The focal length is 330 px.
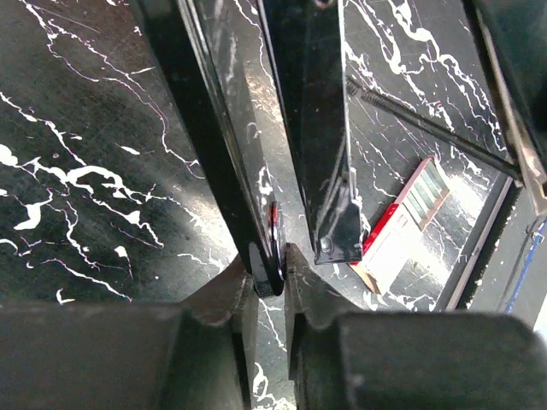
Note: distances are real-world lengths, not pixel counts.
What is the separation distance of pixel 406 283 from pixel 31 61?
31.3 cm

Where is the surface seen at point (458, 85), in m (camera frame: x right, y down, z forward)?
(0.184, -0.122, 0.330)

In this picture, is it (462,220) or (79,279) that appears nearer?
(79,279)

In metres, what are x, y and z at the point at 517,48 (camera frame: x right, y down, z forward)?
(0.045, -0.030, 0.061)

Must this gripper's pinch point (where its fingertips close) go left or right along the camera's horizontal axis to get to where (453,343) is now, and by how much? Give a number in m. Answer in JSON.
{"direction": "right", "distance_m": 0.020}

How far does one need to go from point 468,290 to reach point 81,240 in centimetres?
35.5

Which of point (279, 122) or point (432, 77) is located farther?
point (432, 77)

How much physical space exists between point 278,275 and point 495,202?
34.9 centimetres

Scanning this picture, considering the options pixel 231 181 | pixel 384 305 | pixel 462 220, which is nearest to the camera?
pixel 231 181

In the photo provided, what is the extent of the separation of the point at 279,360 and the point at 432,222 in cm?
19.1

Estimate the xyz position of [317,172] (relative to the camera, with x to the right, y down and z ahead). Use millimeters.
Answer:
(12, -10, 90)

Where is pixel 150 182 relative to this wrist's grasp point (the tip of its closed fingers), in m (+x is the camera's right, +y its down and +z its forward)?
(-0.073, -0.035, 0.051)

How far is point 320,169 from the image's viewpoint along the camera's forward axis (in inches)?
3.53

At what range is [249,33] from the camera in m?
0.227

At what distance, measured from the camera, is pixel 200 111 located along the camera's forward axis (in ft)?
0.212

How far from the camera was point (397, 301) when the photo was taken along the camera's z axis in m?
0.295

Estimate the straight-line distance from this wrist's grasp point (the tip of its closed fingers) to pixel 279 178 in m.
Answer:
0.099

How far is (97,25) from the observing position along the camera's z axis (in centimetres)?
18.6

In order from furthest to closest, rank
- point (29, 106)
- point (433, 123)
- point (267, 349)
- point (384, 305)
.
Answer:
1. point (433, 123)
2. point (384, 305)
3. point (267, 349)
4. point (29, 106)

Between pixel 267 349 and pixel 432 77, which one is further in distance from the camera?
pixel 432 77

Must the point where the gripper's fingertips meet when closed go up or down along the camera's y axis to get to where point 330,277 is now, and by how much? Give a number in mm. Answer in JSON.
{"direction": "down", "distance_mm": 35}

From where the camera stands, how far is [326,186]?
9.4cm

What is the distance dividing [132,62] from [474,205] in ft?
1.111

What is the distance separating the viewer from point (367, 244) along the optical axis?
27.1 cm

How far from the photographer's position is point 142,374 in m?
0.031

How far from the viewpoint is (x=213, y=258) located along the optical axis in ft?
0.718

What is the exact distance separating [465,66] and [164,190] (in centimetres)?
32.1
